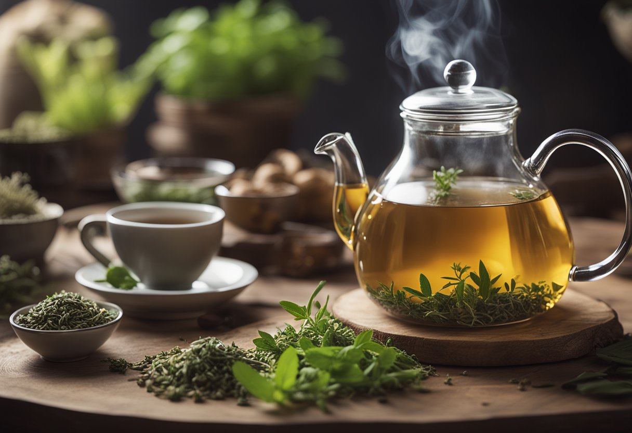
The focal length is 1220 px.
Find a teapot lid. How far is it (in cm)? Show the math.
Pixel: (459, 99)
Edge pixels: (402, 102), (514, 98)
Apparent size = √((514 - 402)² + (102 - 98)²) = 112 px
True size ≈ 7.8 cm
Depth = focal length × true size / apparent size = 1220 × 7.8 / 112 = 85.0 cm
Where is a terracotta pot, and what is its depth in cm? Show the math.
Pixel: (223, 128)
Edge pixels: (147, 130), (291, 123)
Apparent size = √((291 - 147)² + (130 - 123)²) = 144 px
True size ≈ 17.8 cm
Depth = focal length × true size / apparent size = 1220 × 17.8 / 144 = 150.8 cm
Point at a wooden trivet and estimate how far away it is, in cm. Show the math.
Pixel: (491, 342)
Edge pixels: (332, 311), (620, 334)
Apparent size = √((620 - 332)² + (334 - 311)²) = 289 px
True size ≈ 19.7 cm
Depth = focal length × true size / apparent size = 1220 × 19.7 / 289 = 83.2 cm
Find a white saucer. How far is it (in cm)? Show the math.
Pixel: (174, 300)
Edge pixels: (79, 283), (255, 278)
Apparent size = √((255 - 79)² + (283 - 278)²) = 176 px
True size ≈ 13.3 cm
Depth = focal length × true size / apparent size = 1220 × 13.3 / 176 = 92.2 cm
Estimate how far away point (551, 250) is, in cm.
83.8
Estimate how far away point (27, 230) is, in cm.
102.9
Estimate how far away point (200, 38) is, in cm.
156.7
